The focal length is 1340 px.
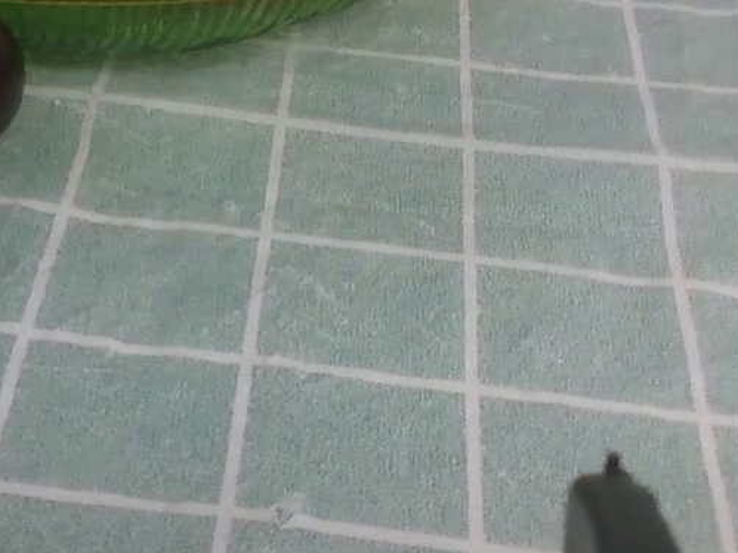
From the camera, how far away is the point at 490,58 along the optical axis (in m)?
0.373

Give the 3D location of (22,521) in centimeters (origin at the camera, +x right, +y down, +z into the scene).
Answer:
(-6.5, 4.6, 24.7)

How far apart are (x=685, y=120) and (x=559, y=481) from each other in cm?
13.1

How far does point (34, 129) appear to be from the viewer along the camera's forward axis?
1.077 ft

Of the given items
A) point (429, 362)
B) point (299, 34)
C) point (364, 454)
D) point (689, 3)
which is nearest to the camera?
point (364, 454)

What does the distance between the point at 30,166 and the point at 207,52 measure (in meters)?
0.065

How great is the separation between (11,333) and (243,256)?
0.184ft

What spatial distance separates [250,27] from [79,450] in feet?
0.433

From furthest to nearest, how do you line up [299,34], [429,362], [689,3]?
[689,3] → [299,34] → [429,362]

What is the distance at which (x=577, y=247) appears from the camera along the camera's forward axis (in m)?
0.320

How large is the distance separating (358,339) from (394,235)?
35 millimetres

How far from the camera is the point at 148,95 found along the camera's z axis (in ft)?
1.125

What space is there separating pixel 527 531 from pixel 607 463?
2.3cm

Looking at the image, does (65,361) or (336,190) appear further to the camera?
(336,190)

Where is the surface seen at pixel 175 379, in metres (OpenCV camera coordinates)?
(-0.040, 0.021, 0.276)

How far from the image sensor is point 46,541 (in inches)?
9.62

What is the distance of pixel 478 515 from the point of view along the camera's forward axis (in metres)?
0.261

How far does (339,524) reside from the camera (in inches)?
10.06

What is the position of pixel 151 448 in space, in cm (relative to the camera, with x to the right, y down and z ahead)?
(-4.3, 3.4, 26.3)

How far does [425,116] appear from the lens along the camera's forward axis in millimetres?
350

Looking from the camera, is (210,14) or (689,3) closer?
(210,14)

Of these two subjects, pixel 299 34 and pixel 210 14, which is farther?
pixel 299 34

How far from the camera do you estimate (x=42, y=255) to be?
0.297 m
